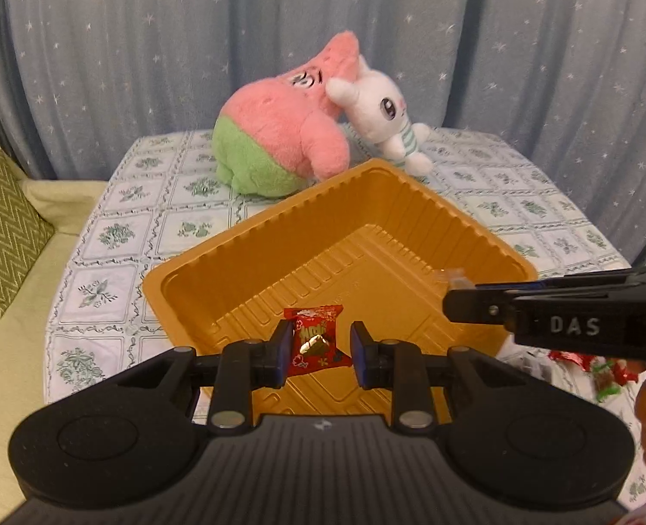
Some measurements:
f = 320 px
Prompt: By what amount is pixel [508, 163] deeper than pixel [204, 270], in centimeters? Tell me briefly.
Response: Approximately 30.3 cm.

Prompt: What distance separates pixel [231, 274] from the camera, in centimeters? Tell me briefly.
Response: 25.8 cm.

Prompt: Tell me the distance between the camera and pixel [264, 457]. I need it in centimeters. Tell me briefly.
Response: Somewhere near 5.1 cm.

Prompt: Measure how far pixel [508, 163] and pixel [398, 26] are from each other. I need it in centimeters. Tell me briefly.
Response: About 35.2 cm apart.

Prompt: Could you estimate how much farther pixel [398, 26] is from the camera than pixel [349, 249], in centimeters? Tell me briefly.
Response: Roughly 16.5 cm farther from the camera.

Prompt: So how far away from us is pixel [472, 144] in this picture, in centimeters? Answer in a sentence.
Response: I'd say 58.3 cm.

